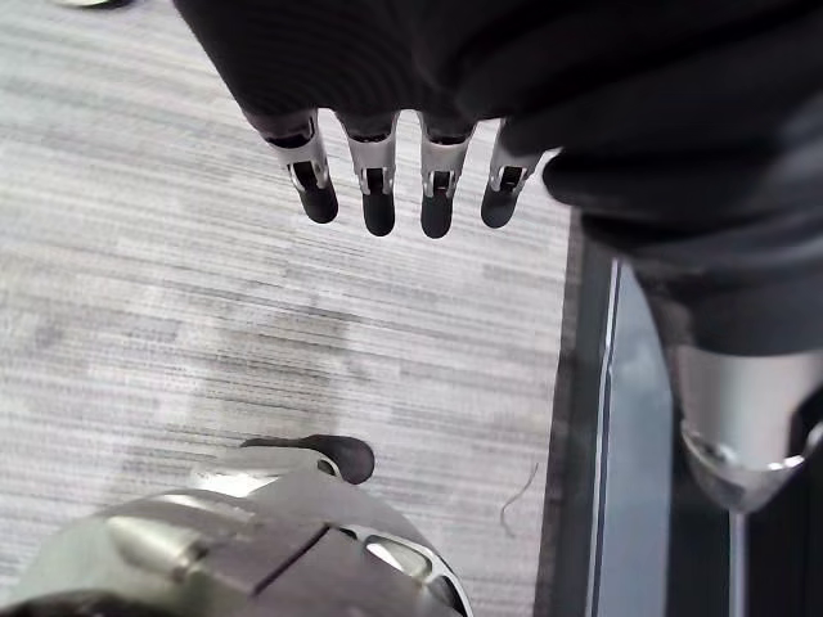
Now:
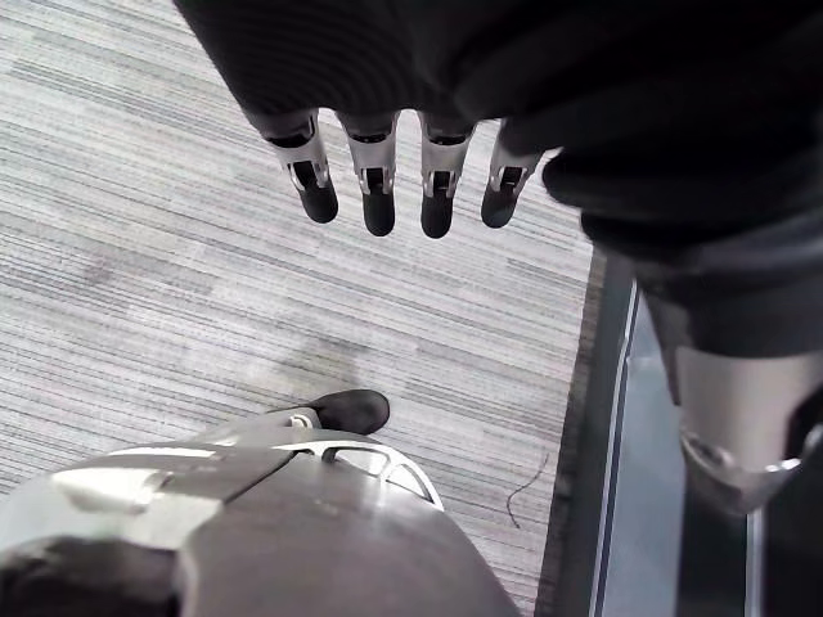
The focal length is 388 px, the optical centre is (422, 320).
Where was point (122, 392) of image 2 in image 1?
[96, 456]
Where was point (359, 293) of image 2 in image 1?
[334, 320]
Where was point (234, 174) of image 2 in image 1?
[182, 205]
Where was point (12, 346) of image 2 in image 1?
out of view
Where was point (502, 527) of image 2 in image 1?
[497, 540]
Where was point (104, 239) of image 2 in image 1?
[50, 295]
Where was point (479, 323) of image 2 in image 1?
[459, 337]
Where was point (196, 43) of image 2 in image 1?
[119, 59]
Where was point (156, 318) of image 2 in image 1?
[120, 374]
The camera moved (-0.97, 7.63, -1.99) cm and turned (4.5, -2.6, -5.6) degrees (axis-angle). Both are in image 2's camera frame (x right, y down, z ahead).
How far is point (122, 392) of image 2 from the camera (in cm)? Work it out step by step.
In image 1: (96, 456)
Lens distortion: small
Without the rotation = (96, 456) rotated by (-4.5, 2.6, 5.6) degrees = (104, 454)
Disparity in y = 454 - 392 = 62 px
Pixels from centre = 454 - 320 = 134 px
Depth = (focal length * move down - pixels from centre * move ahead) / disparity = (388 * 7.63 - 134 * (-1.99)) / 62 = (2960.44 - (-266.66)) / 62 = 3227.1 / 62 = 52.0 cm
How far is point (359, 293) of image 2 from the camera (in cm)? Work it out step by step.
In image 1: (334, 320)
Lens distortion: small
Without the rotation = (334, 320) rotated by (-4.5, 2.6, 5.6) degrees = (351, 343)
Disparity in y = 343 - 293 = 50 px
Pixels from centre = 343 - 320 = 23 px
Depth = (focal length * move down - pixels from centre * move ahead) / disparity = (388 * 7.63 - 23 * (-1.99)) / 50 = (2960.44 - (-45.77)) / 50 = 3006.21 / 50 = 60.1 cm
